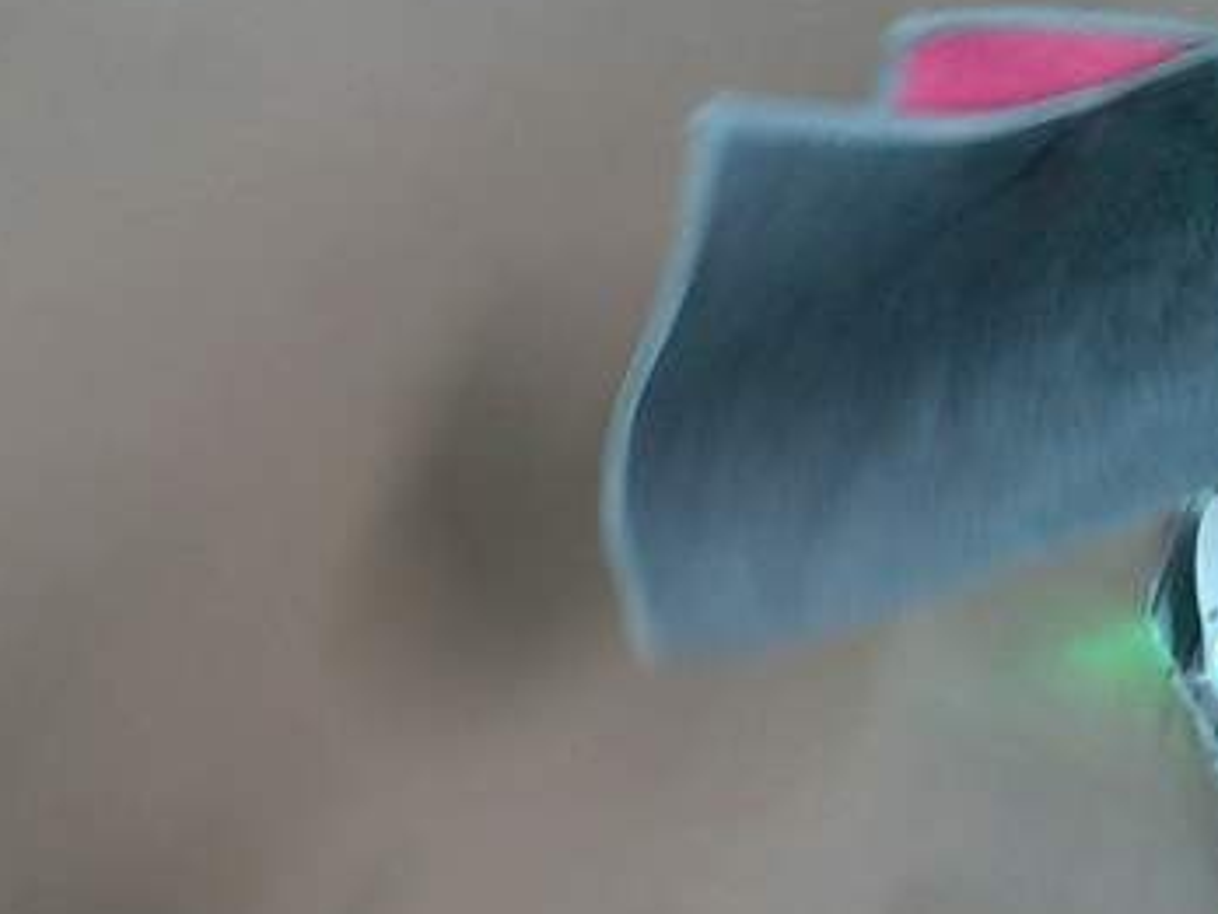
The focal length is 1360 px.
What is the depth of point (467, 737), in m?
0.51
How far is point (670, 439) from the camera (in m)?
0.35
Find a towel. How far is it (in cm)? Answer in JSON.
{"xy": [1118, 264], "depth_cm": 29.4}
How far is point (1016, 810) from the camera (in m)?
0.76
